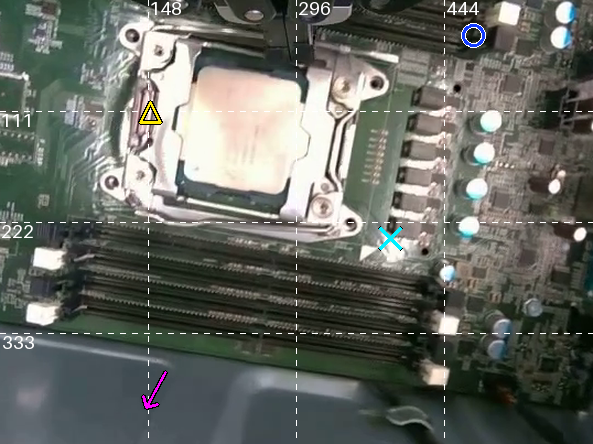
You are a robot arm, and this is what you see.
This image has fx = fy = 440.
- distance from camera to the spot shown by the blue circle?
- 15.8 cm
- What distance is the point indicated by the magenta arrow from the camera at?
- 14.5 cm
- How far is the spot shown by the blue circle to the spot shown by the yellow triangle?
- 12.4 cm
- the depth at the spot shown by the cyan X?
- 17.4 cm
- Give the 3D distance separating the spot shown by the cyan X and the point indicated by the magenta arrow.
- 10.6 cm
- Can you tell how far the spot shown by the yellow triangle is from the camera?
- 16.4 cm
